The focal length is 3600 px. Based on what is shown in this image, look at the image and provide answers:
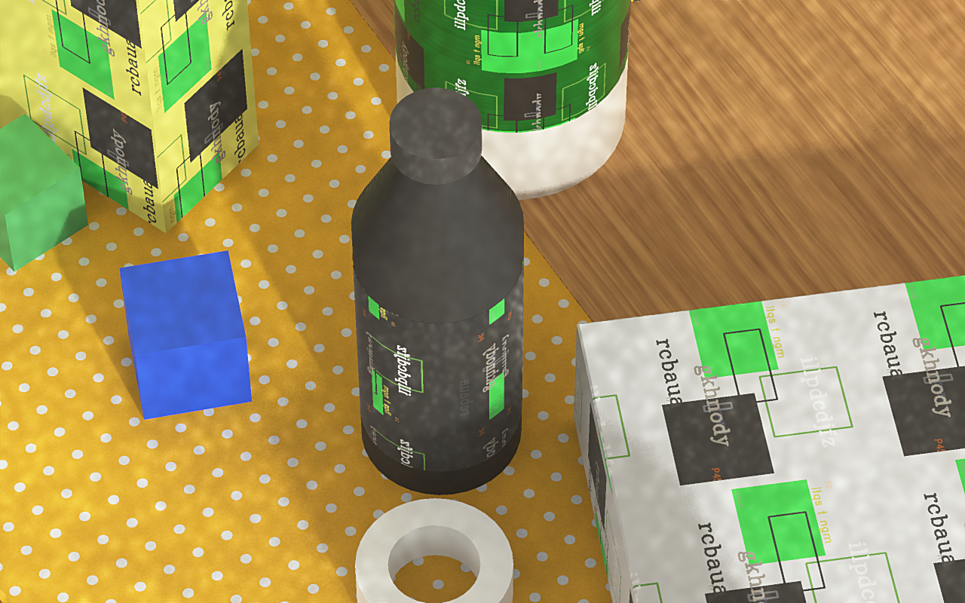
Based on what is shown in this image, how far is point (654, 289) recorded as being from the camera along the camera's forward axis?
133.6cm

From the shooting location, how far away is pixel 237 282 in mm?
1340

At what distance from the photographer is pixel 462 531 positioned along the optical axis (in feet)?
4.10

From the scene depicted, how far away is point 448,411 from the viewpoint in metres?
1.24

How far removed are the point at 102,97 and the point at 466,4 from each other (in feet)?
0.46

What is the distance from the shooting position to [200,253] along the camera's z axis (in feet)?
4.42

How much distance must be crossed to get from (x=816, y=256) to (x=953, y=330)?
104 millimetres

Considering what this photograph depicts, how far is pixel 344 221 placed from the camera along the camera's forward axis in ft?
4.45

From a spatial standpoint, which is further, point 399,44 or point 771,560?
point 399,44

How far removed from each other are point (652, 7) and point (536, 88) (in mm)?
125

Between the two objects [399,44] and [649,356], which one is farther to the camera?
[399,44]

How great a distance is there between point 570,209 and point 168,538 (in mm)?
206

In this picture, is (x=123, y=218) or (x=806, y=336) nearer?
(x=806, y=336)

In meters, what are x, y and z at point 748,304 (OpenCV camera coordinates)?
(0.093, 0.001, 1.260)

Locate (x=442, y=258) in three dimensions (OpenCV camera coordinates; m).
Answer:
(-0.013, -0.014, 1.181)

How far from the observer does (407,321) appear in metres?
1.20

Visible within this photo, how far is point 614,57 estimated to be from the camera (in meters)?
1.33
